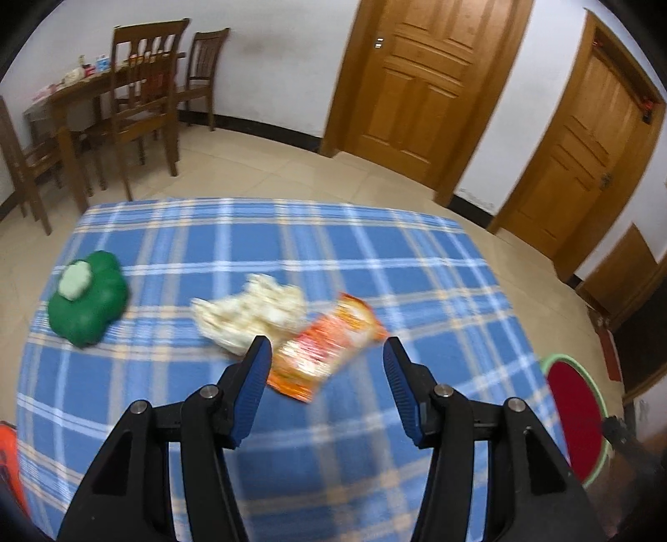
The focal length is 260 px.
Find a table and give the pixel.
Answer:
(82, 90)

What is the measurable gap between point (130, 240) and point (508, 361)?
42.9 cm

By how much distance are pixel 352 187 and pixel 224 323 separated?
4.815 feet

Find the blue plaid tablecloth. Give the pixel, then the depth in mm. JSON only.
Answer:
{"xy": [375, 267], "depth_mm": 264}

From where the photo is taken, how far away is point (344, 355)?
17.4 cm

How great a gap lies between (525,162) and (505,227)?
683 mm

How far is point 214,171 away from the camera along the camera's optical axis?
133.2 cm

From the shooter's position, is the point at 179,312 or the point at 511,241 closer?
the point at 179,312

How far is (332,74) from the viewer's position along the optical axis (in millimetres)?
1276

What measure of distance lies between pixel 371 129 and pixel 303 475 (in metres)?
1.971

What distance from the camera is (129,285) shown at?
182 millimetres

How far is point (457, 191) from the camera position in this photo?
60.40 inches

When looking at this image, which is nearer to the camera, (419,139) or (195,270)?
(195,270)

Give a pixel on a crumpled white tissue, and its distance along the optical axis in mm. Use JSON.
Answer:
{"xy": [250, 313], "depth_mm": 153}

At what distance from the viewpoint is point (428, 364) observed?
202 millimetres

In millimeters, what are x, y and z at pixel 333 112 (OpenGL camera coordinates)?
(19, 1100, -1470)

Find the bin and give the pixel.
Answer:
[577,411]

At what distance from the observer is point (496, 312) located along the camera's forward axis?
0.859 feet

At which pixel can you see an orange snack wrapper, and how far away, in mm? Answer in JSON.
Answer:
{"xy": [327, 344], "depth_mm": 174}

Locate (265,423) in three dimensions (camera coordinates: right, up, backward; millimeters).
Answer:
(-43, -98, -147)

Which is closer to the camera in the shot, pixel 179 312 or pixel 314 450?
pixel 314 450

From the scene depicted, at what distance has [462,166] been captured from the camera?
140.2cm
